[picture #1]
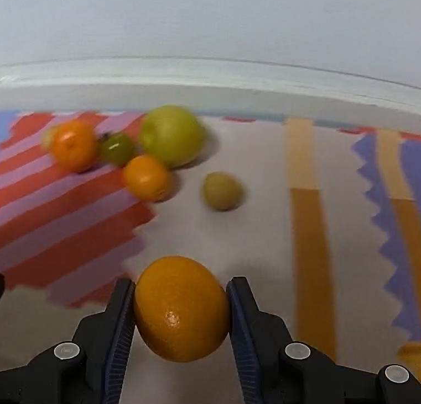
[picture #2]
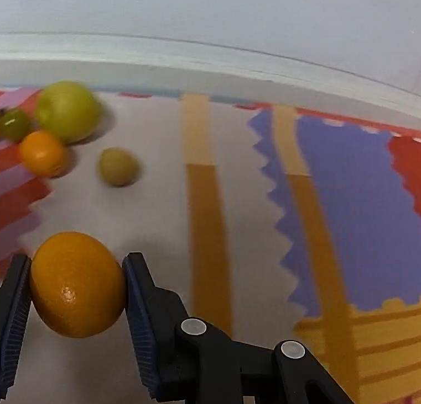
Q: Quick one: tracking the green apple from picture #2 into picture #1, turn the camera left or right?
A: Right.
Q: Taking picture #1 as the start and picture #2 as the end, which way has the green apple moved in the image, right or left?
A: Left.
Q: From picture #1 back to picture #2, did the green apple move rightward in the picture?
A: No.
